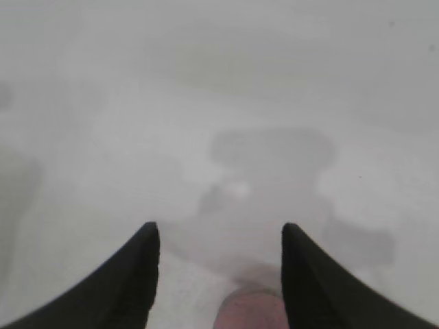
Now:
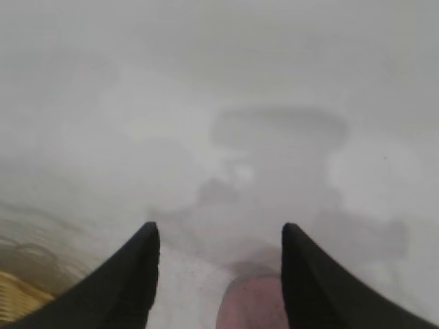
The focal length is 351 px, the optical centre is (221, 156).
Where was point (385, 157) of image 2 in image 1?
[365, 170]
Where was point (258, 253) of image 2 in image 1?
[250, 268]
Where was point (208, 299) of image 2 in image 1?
[204, 316]
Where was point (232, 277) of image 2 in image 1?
[225, 293]
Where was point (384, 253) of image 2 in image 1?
[370, 262]
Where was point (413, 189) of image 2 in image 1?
[394, 199]
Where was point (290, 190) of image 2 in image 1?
[278, 205]
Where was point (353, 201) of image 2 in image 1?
[338, 213]
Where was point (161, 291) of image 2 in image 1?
[157, 310]
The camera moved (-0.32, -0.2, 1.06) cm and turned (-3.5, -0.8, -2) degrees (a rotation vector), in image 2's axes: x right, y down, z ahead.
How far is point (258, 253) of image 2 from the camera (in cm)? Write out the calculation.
Match in image 1: (250, 268)
Lens distortion: small
Without the rotation = (250, 268) rotated by (3.5, 0.8, 2) degrees = (251, 246)
Parallax in x = 251 - 258 = -7 px, too small to triangulate
Estimated depth: about 21.3 cm
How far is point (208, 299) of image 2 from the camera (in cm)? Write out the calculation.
Match in image 1: (204, 316)
Lens distortion: small
Without the rotation = (204, 316) rotated by (3.5, 0.8, 2) degrees = (204, 290)
Parallax in y = 290 - 299 = -9 px, too small to triangulate
Estimated depth: about 22.2 cm
